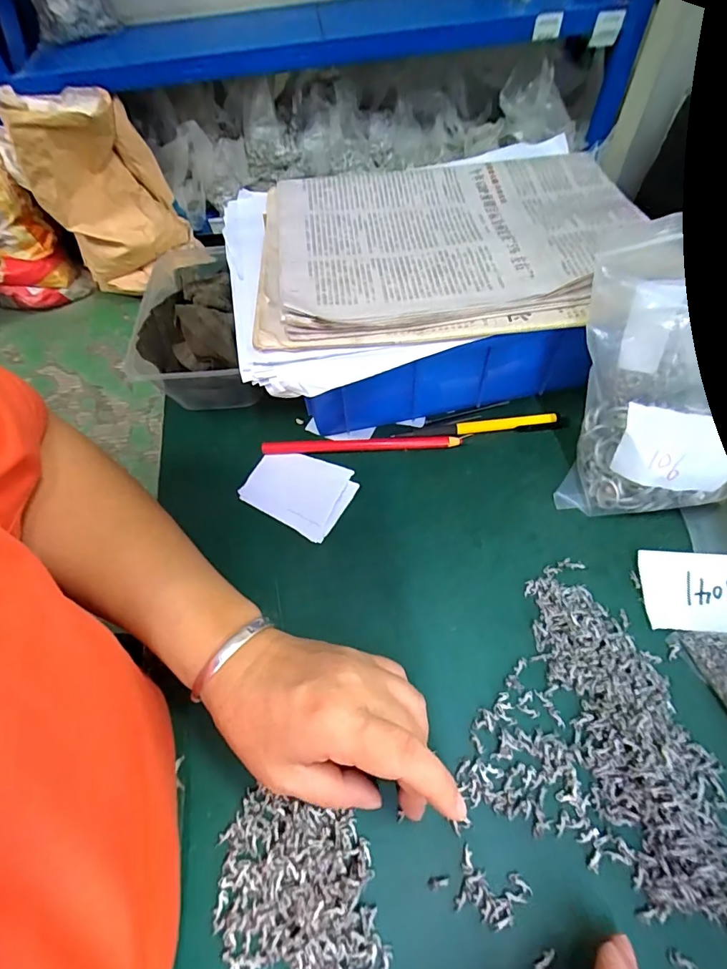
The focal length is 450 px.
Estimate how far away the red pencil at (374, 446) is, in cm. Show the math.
Edges: (260, 449), (462, 441)
Physical span across the line of sight ≈ 16.2 cm
Apparent span = sqrt((462 - 260)^2 + (449 - 441)^2) = 202 px
Distance = focal length * physical span / apparent span = 450 * 16.2 / 202 = 36.1 cm
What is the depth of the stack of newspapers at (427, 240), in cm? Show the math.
Edges: (261, 255), (647, 220)
Physical span across the line of sight ≈ 28.5 cm
Apparent span = sqrt((647 - 261)^2 + (255 - 220)^2) = 388 px
Distance = focal length * physical span / apparent span = 450 * 28.5 / 388 = 33.1 cm
